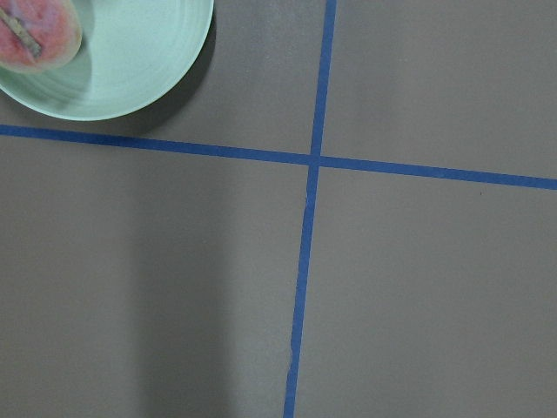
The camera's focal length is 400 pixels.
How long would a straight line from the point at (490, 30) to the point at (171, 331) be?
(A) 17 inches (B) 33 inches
(A)
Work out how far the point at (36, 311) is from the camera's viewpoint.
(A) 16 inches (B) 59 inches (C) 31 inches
(A)
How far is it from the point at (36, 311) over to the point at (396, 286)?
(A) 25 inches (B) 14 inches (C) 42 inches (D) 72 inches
(B)
